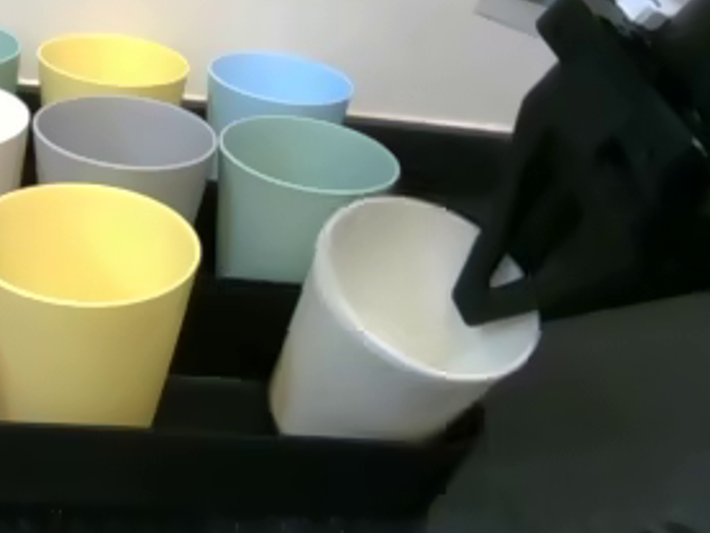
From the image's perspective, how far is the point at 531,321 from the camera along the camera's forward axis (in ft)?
0.900

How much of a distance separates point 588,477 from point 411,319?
0.445ft

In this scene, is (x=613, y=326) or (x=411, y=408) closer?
(x=411, y=408)

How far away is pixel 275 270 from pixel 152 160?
9.1cm

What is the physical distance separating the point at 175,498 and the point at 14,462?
0.195 ft

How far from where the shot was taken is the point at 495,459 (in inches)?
14.66

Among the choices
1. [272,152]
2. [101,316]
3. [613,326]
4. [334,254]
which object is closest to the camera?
[101,316]

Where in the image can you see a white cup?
(393, 326)

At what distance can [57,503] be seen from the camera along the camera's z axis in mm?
279

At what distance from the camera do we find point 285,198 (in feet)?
1.150

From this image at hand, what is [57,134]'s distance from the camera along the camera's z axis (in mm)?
373

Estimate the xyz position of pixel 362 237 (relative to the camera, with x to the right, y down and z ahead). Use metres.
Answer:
(0.001, -0.010, 0.293)

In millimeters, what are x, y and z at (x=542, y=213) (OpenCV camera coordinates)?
(53, -15, 263)

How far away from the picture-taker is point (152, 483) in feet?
0.919

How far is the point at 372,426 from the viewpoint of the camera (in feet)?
0.949

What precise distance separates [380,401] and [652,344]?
0.856 ft

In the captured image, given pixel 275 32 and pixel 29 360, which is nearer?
pixel 29 360

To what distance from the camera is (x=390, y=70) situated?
551 millimetres
